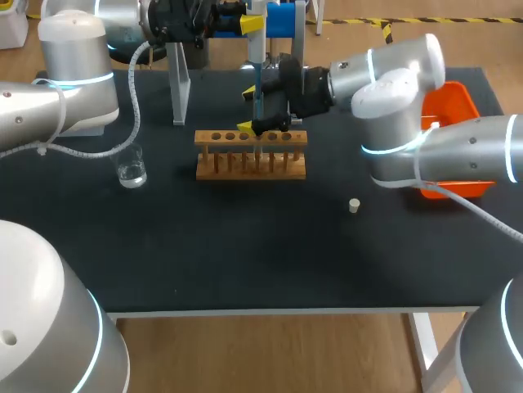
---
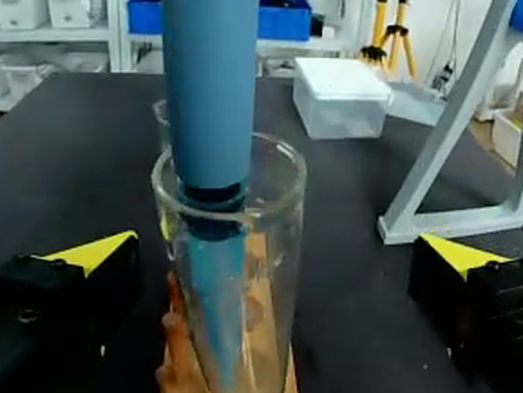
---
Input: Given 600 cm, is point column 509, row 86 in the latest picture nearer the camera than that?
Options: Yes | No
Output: Yes
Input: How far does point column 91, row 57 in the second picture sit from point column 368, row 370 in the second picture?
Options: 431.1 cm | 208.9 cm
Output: 208.9 cm
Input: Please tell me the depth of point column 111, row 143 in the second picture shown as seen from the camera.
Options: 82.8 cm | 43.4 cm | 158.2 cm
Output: 43.4 cm
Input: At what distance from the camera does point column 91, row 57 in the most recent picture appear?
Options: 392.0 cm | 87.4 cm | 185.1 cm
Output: 185.1 cm
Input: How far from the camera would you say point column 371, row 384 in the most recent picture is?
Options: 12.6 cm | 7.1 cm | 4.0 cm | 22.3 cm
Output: 22.3 cm
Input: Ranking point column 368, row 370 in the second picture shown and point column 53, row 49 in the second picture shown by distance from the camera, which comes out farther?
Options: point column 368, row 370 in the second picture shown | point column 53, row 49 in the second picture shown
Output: point column 53, row 49 in the second picture shown
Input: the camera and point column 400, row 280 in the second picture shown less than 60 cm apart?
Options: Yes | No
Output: Yes
